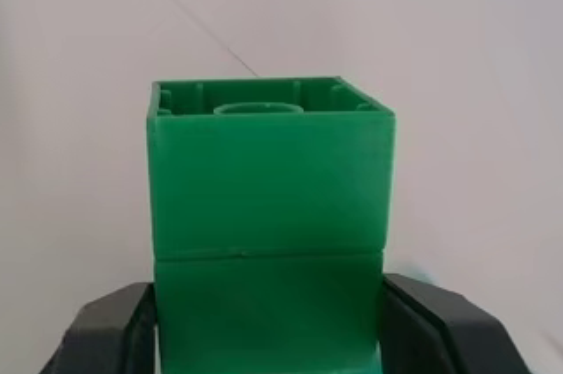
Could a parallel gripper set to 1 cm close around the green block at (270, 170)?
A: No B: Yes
A: No
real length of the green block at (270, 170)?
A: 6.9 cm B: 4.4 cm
B: 4.4 cm
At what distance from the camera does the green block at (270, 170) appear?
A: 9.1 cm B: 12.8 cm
A: 9.1 cm
